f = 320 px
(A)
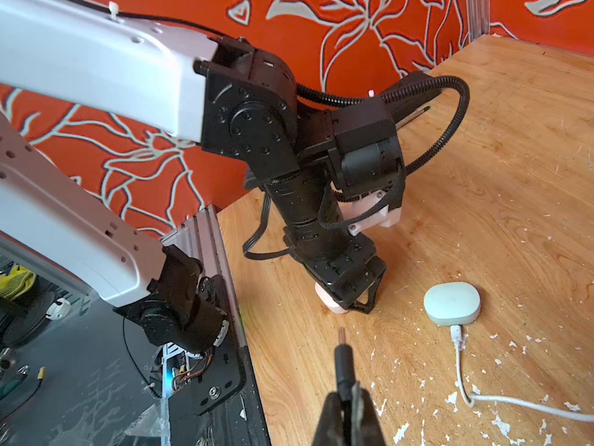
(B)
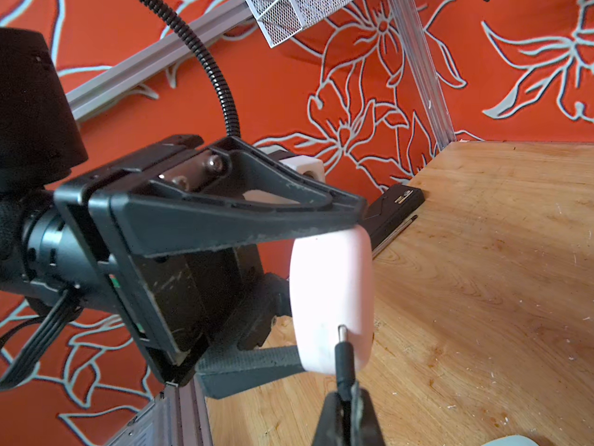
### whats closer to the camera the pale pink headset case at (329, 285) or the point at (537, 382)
the pale pink headset case at (329, 285)

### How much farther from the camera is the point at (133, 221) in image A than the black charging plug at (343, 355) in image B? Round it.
60 centimetres

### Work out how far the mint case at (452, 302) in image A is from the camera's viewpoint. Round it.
32 centimetres

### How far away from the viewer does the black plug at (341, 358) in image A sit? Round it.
10 centimetres

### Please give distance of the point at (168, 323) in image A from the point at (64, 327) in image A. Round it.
41 centimetres

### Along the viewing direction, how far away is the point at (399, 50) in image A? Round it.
69 centimetres

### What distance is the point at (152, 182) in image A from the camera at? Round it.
68 centimetres

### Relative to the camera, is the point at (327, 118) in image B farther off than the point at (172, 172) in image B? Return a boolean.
true

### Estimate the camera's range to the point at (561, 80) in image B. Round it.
47 centimetres

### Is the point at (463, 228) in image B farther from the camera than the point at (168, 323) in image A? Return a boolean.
true

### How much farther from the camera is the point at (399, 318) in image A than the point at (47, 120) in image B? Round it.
19 centimetres

